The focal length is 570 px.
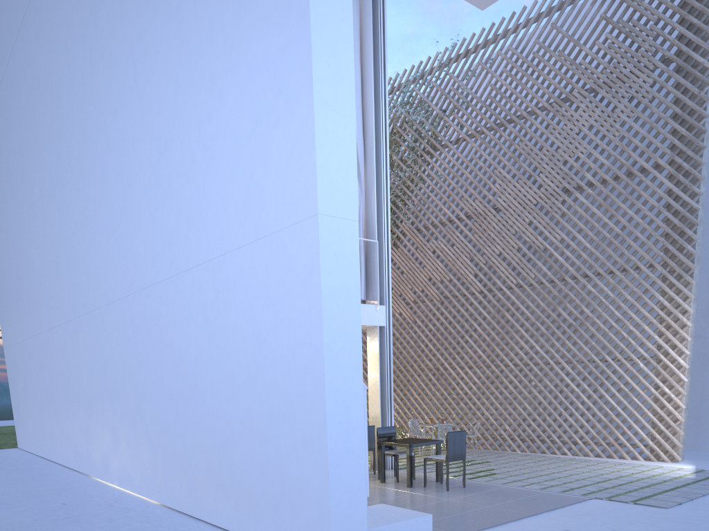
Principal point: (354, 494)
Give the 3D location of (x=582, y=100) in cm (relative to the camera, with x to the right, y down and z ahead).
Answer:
(201, -347, 502)

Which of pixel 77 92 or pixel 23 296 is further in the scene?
pixel 23 296

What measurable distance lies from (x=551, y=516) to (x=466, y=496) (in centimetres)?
69

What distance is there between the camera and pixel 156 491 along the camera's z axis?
389 centimetres

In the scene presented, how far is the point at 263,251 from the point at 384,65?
10.4 feet

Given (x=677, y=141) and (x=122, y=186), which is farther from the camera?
(x=677, y=141)

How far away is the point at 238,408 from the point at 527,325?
3.92 meters

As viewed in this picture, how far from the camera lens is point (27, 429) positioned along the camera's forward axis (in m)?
7.40

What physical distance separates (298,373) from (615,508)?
6.93 ft

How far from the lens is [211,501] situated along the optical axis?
3.21 m

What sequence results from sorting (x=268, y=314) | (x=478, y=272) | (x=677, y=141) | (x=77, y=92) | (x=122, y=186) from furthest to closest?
1. (x=478, y=272)
2. (x=677, y=141)
3. (x=77, y=92)
4. (x=122, y=186)
5. (x=268, y=314)

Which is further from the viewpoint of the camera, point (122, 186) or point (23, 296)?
point (23, 296)

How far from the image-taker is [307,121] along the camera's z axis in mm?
2067

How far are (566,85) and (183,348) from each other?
4515mm

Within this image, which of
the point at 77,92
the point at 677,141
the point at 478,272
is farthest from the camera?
the point at 478,272

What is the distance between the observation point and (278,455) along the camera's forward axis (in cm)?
256

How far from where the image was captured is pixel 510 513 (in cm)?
327

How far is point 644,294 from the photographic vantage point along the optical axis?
497 centimetres

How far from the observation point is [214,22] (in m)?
2.46

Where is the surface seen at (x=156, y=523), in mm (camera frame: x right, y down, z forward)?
(-1157, 173, 3334)

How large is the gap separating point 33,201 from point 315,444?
495 cm

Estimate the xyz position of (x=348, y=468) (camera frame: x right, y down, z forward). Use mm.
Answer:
(-24, -106, 2339)

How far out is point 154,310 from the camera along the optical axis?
3459mm
